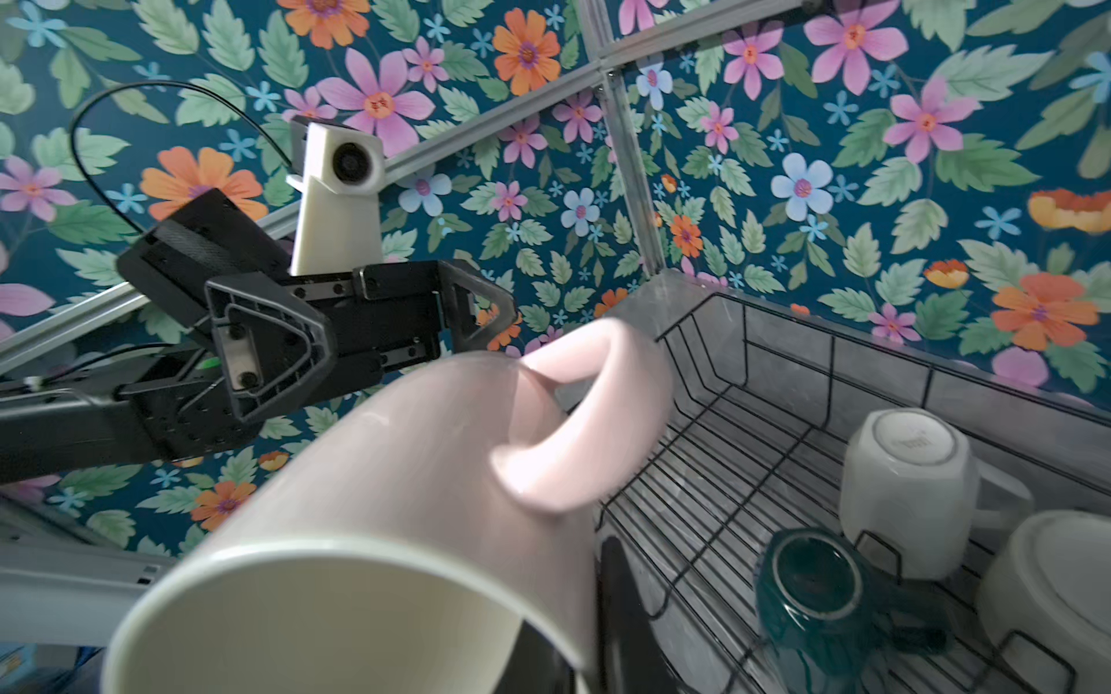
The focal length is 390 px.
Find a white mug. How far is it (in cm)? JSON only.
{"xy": [916, 473], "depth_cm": 25.5}
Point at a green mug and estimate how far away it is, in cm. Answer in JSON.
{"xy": [835, 613], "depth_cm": 21.7}
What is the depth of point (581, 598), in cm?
6.5
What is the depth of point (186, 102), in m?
0.483
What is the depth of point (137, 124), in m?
0.471
